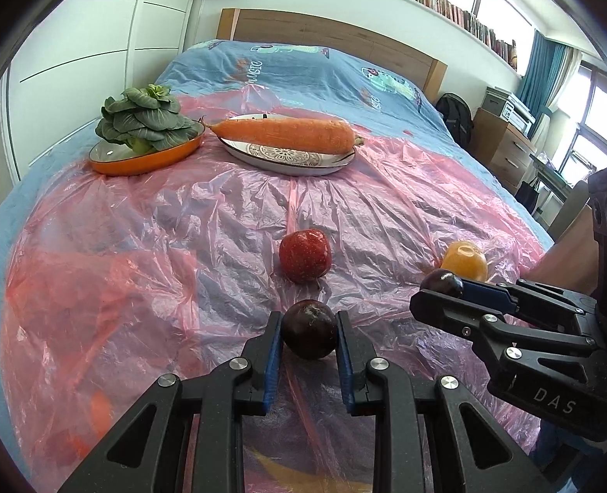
Prompt: Along the viewing direction, how far away is the surface at (197, 193) (millimetres)? A rough figure will do. Reply in plain English.
Response: It's about 182 millimeters away.

Prompt: Guess how far the surface at (384, 363) is from the lens. In millimetres, please. A rough figure will do. Reply in plain English.
Response: 75 millimeters.

Prompt: How far does the surface at (486, 393) lie from the point of view of this shot (millimetres)? A rough figure will do. Reply in plain English.
Response: Looks like 109 millimeters.

Prompt: How far is the surface at (486, 393) located from the surface at (310, 70) (millimetres)? A rough figure will do. Reply in plain English.
Response: They're about 1060 millimeters apart.

Prompt: Which is at a greater distance from the camera, the surface at (313, 166) or the surface at (248, 345)? Reply in plain English.
Response: Farther: the surface at (313, 166)

Prompt: Give me the range from the camera to the surface at (310, 70). In millimetres, please. A rough figure will do. Reply in plain English.
Response: Roughly 773 millimeters from the viewpoint.

